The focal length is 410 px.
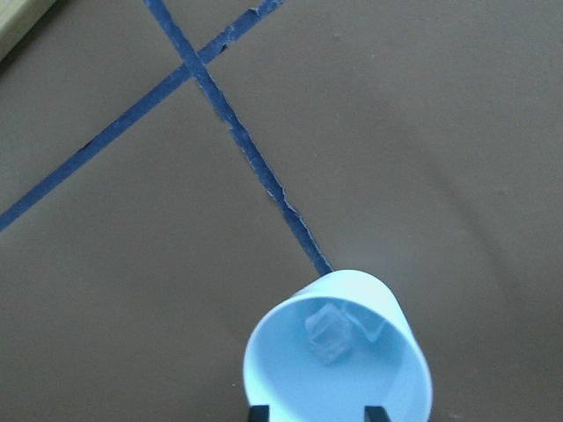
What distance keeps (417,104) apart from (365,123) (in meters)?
0.030

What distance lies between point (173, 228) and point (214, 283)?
0.045 m

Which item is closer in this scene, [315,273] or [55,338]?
[315,273]

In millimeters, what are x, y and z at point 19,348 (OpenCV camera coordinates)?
(-198, 105, 306)

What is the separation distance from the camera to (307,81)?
239mm

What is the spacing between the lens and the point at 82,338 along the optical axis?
292 mm

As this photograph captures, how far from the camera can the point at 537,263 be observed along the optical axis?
0.219 meters

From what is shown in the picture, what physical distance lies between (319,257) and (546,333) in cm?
13.0

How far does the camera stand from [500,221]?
0.222m

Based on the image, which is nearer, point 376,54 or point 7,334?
point 376,54

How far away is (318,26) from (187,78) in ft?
0.281

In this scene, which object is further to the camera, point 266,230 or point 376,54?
point 266,230

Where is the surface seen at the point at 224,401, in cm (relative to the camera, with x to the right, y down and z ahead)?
(-3.8, 12.8, 27.1)

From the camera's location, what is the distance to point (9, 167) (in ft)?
0.958

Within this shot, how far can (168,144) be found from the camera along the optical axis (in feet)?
0.861

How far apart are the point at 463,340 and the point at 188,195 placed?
0.187 meters

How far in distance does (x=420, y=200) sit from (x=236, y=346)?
14.8 centimetres

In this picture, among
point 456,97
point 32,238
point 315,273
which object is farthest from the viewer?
point 32,238

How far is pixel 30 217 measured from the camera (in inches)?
11.50

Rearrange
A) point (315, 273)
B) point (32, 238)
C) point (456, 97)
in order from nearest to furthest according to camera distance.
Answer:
1. point (456, 97)
2. point (315, 273)
3. point (32, 238)

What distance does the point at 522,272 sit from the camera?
0.727ft

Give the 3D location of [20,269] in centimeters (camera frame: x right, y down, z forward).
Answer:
(-19.3, 4.4, 29.9)

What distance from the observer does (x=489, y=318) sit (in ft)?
0.747
